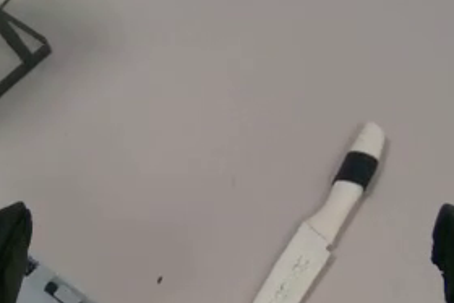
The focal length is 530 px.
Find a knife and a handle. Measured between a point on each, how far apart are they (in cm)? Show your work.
Knife: pixel (304, 258), depth ≈ 34.0 cm
Handle: pixel (357, 169), depth ≈ 35.0 cm
Gap across the image ≈ 7.0 cm
Depth gap = 35.0 - 34.0 = 1.0 cm
Straight-line distance = √(gap across the image² + depth gap²) = √(7.0² + 1.0²) = 7.1 cm
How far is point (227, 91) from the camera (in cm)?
41.1
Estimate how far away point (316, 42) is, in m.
0.41
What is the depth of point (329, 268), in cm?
34.0
